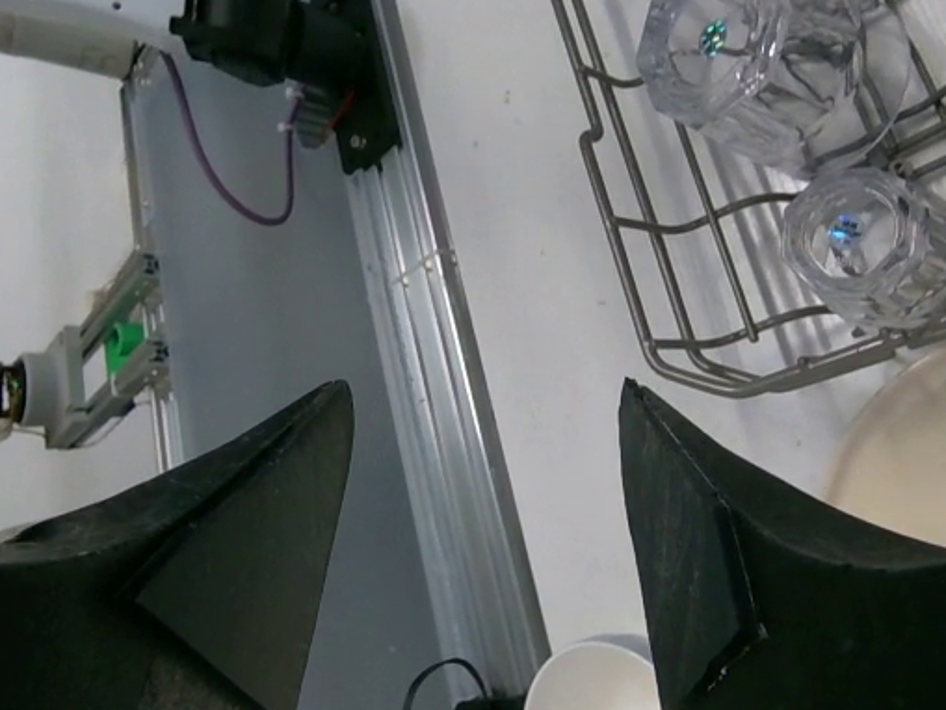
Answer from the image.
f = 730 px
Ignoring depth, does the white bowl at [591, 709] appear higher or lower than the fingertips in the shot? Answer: lower
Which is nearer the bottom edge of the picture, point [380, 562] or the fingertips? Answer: point [380, 562]
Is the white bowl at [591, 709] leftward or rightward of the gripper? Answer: right
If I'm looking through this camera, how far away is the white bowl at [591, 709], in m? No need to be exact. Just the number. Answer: 0.38
